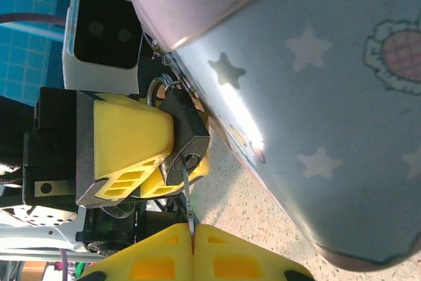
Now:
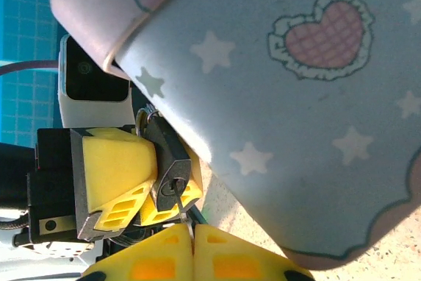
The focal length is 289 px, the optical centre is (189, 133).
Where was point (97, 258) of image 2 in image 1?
[77, 233]
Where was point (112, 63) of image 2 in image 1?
moved
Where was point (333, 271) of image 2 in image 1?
[323, 276]
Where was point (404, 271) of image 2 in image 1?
out of view
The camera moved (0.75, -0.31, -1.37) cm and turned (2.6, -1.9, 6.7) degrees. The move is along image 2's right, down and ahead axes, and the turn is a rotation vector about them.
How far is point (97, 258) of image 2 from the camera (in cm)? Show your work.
Same point in image 1: (77, 233)
Lens distortion: small
Without the rotation = (77, 233) rotated by (-2.6, 1.9, -6.7) degrees = (99, 259)
Disparity in x = 99 - 97 = 2 px, too small to triangulate
Estimated depth: about 39.4 cm
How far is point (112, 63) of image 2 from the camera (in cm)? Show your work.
Same point in image 1: it moved, so can't triangulate
Estimated depth: about 6.9 cm
